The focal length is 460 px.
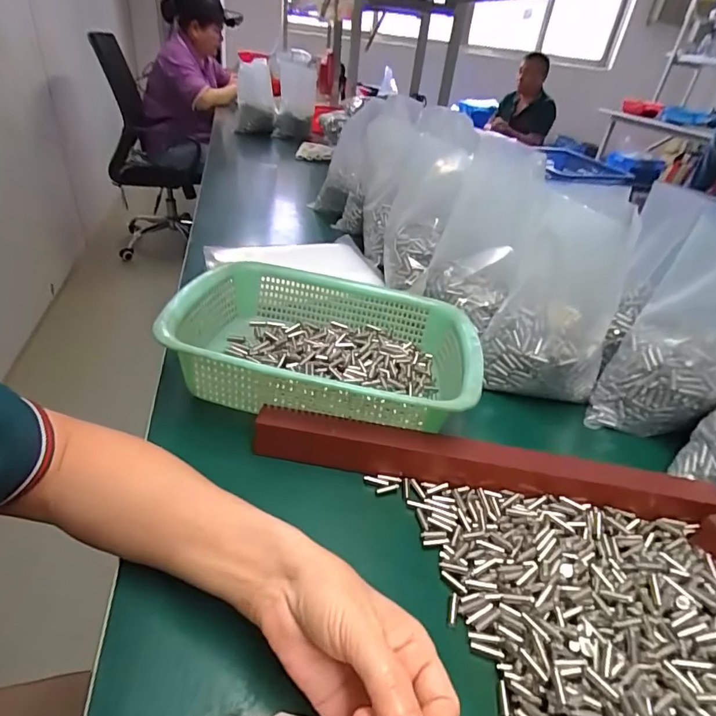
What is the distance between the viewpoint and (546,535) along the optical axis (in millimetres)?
358

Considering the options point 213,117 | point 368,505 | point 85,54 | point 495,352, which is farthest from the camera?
point 213,117

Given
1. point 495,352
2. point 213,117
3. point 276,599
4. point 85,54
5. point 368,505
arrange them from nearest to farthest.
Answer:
point 276,599 → point 368,505 → point 495,352 → point 85,54 → point 213,117

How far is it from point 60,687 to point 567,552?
1.514 ft

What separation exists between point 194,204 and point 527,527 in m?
2.353

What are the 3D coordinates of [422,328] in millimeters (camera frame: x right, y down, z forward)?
(78, -36, 564)

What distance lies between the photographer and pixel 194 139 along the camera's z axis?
79.95 inches

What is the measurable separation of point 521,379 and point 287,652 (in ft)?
1.223

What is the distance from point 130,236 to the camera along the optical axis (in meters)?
2.394

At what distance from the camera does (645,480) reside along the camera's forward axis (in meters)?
0.397

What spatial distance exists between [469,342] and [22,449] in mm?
380

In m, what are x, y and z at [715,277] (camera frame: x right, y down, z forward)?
(0.330, -0.075, 0.429)

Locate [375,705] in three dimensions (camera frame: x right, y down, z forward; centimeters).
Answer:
(0.8, 14.8, 19.8)

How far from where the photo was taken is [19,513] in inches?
12.57

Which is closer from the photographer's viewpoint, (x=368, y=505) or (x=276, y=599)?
(x=276, y=599)

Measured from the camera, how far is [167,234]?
7.988ft

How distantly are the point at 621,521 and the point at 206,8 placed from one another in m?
2.260

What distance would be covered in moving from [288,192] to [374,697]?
4.827 feet

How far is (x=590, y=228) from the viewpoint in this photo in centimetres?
51.3

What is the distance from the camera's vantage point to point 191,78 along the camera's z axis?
6.315 ft

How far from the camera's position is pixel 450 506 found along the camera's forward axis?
0.387 metres

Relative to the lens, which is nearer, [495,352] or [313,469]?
[313,469]
